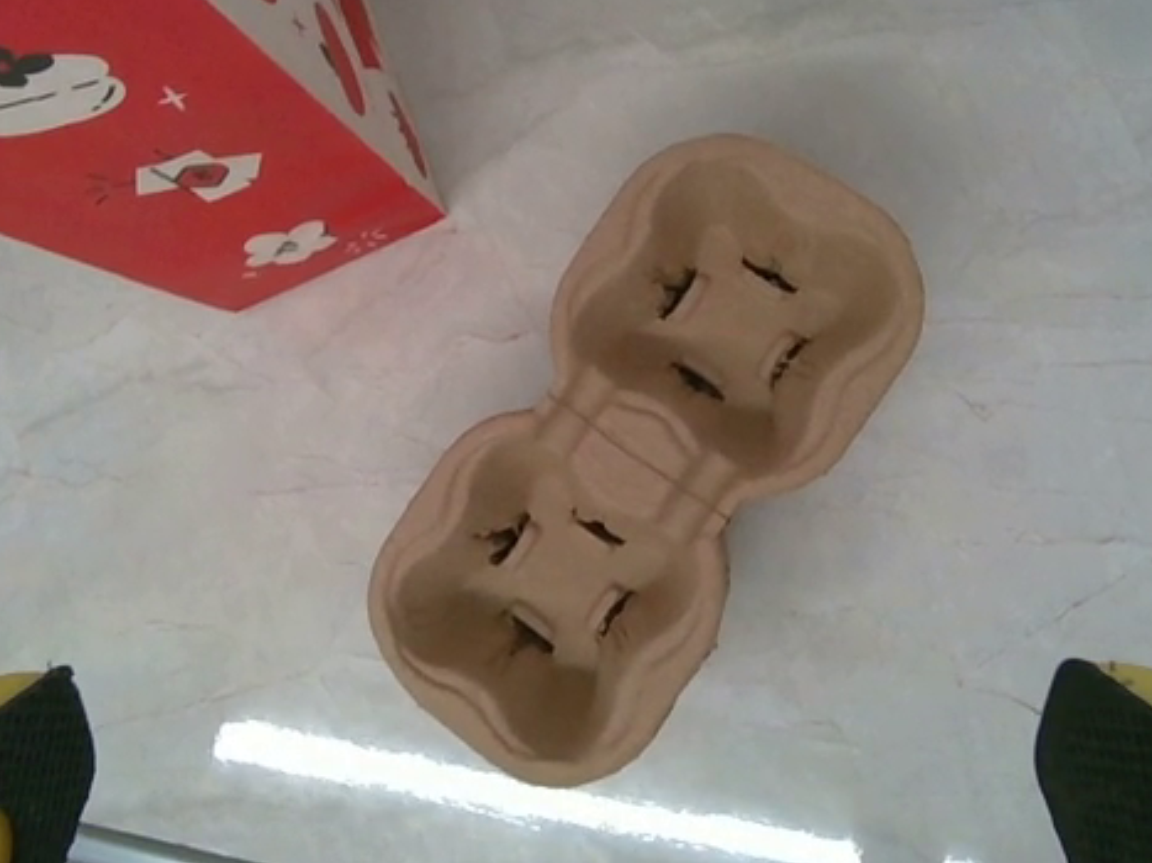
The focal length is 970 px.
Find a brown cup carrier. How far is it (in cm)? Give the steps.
Position in the image: (642, 449)
Edge pixels: (454, 732), (830, 176)
Size in pixels = sqrt((830 - 454)^2 + (732 - 176)^2) = 671 px
Real size: about 21.3 cm
Distance from the camera = focal length * real size / size in pixels = 970 * 21.3 / 671 = 30.8 cm
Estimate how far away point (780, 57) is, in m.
0.399
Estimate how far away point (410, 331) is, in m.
0.422
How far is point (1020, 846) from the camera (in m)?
0.350
